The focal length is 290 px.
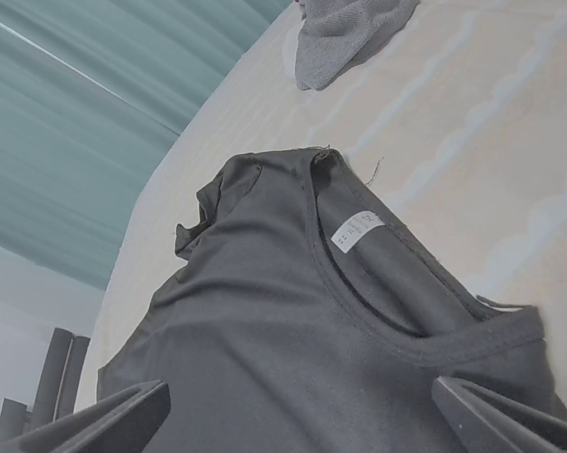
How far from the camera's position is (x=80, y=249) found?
2013 millimetres

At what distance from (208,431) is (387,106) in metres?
0.31

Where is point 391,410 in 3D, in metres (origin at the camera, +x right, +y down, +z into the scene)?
(0.050, 0.085, 0.115)

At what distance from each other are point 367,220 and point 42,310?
107.26 inches

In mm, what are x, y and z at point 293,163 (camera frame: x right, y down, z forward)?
(9, -61, 276)

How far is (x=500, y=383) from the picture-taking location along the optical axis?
8.5 centimetres

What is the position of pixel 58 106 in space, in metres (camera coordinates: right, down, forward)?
(-1.267, -0.686, 1.336)

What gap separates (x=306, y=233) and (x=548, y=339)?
170 mm

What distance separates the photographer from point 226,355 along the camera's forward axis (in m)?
0.22

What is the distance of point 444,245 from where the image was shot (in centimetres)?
14.1

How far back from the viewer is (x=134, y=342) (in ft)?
1.36

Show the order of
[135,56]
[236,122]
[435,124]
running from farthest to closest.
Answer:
[135,56] → [236,122] → [435,124]

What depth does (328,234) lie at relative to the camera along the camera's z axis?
0.679ft

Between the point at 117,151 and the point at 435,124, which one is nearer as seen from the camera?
the point at 435,124

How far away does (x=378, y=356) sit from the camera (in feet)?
0.44

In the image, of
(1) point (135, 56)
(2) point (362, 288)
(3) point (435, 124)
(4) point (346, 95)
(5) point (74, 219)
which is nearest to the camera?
(2) point (362, 288)

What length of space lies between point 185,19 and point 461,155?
1.55 m

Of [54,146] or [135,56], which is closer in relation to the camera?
[135,56]

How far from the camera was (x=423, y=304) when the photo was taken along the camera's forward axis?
126 mm

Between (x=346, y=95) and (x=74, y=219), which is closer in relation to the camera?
(x=346, y=95)

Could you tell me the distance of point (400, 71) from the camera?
0.24 metres

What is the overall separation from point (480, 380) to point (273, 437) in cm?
12.5

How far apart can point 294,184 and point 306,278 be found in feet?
0.34
